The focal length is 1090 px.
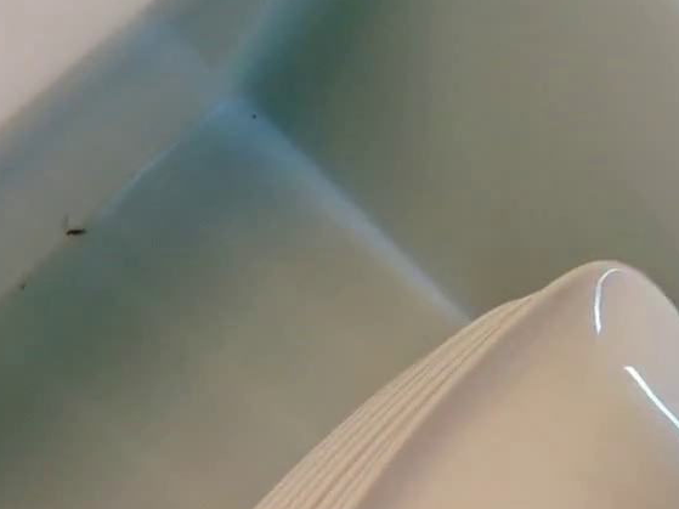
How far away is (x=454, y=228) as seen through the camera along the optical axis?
0.380 metres

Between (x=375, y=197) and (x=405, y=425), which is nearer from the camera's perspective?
(x=405, y=425)

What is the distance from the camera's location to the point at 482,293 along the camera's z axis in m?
0.394

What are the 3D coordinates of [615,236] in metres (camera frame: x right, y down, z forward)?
(0.089, -0.006, 0.349)

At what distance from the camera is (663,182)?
1.077 feet

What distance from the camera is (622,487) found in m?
0.312

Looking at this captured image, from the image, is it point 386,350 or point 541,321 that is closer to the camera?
point 541,321

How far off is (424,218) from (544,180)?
0.167ft

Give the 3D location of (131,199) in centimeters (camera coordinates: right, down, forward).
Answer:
(-6.3, -1.6, 34.7)

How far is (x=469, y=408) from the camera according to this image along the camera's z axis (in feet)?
0.933

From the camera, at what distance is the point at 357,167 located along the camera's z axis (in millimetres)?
383

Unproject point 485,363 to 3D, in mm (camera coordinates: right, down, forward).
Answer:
(39, 29, 292)

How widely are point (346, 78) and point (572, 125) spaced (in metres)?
0.076

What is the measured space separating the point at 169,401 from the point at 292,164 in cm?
10.1

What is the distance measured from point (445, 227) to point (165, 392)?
0.115 m

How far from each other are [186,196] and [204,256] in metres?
0.021

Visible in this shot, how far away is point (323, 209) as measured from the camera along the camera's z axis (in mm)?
386

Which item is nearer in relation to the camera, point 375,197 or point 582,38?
point 582,38

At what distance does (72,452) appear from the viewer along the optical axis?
1.001 feet

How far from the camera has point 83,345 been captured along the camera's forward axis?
1.048 ft

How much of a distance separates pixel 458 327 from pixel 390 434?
12.7 cm
